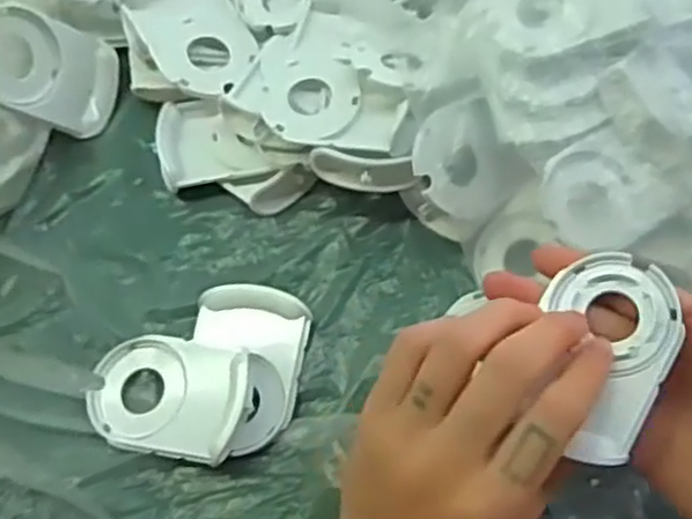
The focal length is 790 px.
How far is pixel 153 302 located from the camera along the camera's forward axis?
45.5cm

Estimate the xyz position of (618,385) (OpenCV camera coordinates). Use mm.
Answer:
(106, 49, 291)

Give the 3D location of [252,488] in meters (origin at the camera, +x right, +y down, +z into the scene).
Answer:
(-0.044, 0.114, 0.398)

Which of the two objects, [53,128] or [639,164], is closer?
[639,164]

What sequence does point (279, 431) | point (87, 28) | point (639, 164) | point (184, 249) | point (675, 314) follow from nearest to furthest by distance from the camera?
point (675, 314), point (639, 164), point (279, 431), point (184, 249), point (87, 28)

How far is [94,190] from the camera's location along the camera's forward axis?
0.487m

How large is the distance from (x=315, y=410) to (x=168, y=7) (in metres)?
0.254

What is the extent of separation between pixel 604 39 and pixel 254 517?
0.286m

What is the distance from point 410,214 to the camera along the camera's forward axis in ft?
1.477

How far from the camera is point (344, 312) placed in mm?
430

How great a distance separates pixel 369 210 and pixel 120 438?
174 millimetres

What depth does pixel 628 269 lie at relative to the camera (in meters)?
0.307

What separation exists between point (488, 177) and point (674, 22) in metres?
0.118

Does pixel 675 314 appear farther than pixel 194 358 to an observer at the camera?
No

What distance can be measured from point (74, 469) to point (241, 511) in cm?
8.3

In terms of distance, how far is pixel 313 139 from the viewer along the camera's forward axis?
0.426 meters

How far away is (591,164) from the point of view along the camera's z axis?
0.368 meters

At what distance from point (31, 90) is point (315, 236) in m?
0.178

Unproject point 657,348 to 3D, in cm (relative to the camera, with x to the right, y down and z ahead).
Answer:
(12.2, 3.5, 29.2)

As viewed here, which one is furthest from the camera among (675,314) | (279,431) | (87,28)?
(87,28)

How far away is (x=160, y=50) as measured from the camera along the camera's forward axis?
1.561 feet

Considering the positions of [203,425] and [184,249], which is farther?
[184,249]

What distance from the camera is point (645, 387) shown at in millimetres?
289
